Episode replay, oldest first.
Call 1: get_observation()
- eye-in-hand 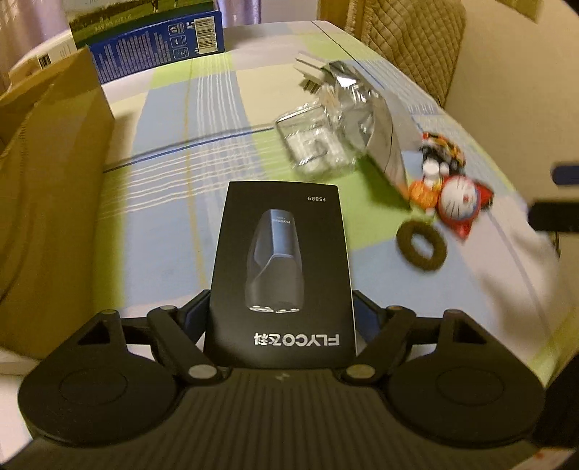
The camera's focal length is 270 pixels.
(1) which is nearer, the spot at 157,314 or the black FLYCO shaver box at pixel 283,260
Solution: the spot at 157,314
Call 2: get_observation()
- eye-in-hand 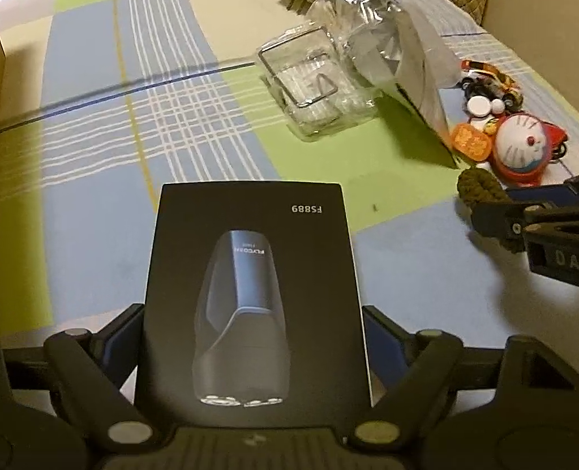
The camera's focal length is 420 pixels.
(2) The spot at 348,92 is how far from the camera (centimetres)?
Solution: 29 centimeters
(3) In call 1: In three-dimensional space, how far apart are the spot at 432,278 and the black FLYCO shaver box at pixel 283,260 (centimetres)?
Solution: 14 centimeters
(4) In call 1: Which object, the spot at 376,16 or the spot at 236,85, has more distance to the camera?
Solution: the spot at 376,16
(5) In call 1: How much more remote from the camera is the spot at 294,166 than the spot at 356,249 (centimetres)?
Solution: 4 centimeters
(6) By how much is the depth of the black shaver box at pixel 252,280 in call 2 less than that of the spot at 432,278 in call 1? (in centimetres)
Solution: 6 centimeters
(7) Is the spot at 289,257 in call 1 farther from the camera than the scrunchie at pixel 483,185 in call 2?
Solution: no
